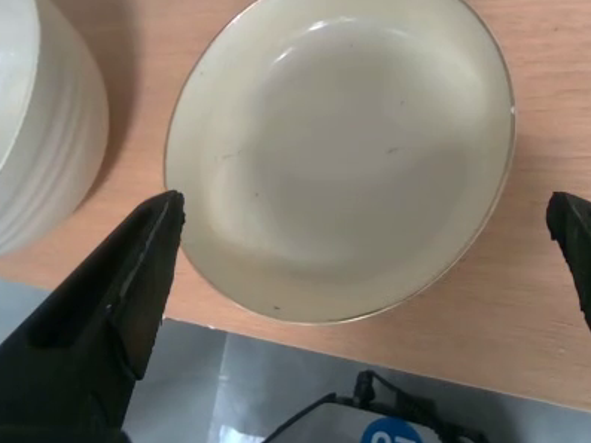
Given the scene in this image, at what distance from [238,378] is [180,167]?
90.8 centimetres

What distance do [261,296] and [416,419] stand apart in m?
0.580

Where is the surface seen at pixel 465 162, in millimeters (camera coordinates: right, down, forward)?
(70, -24, 194)

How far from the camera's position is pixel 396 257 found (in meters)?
0.201

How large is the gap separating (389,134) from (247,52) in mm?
79

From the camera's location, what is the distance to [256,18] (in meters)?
0.222

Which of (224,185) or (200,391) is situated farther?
(200,391)

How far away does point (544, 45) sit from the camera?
0.192 meters

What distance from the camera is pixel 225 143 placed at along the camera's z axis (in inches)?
9.28

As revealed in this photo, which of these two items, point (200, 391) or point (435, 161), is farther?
point (200, 391)

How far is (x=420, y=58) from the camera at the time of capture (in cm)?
20.7

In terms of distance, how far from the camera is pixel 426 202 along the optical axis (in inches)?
7.95

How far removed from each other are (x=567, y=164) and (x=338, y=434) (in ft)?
2.104

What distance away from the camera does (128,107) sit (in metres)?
0.291

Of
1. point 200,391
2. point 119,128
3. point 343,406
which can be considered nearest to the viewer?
point 119,128

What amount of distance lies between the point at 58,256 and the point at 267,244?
6.12 inches

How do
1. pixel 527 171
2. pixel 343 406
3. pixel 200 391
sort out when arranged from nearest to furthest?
pixel 527 171 → pixel 343 406 → pixel 200 391

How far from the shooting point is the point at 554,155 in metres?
0.186

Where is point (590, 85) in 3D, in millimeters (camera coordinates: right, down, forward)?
(118, -55, 184)

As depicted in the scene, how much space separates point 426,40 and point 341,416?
2.099 feet

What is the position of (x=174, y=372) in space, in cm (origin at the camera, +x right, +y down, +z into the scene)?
(-23.3, 29.3, 95.2)

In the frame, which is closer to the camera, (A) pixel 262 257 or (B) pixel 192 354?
(A) pixel 262 257

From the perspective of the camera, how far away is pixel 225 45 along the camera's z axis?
0.225 m
